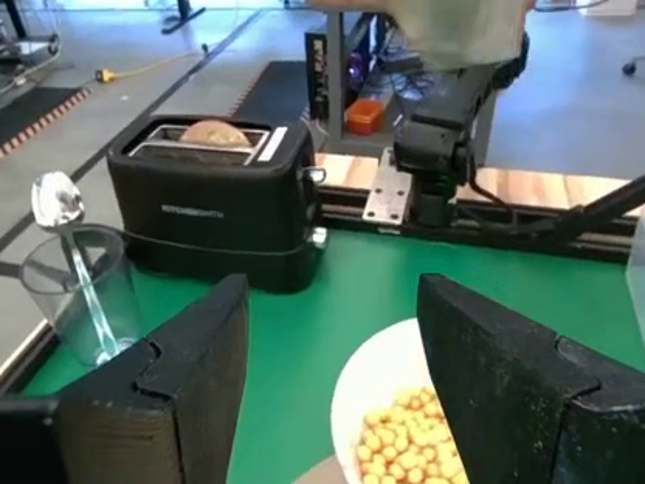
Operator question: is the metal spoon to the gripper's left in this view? Yep.
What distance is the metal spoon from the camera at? 45.7 centimeters.
